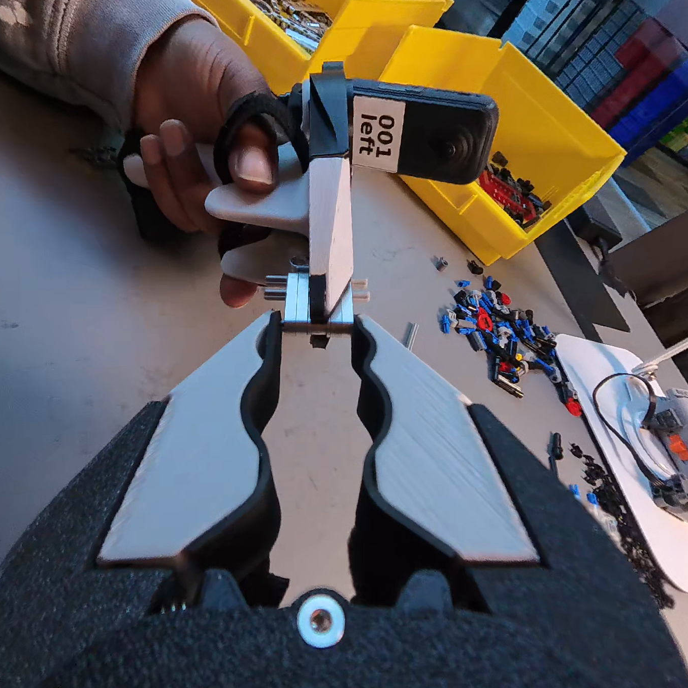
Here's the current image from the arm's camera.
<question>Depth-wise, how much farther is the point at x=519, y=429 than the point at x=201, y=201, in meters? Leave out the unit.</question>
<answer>0.113</answer>
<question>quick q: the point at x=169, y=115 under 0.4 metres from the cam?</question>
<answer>yep</answer>
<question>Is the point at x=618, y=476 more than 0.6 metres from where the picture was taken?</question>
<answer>nope</answer>
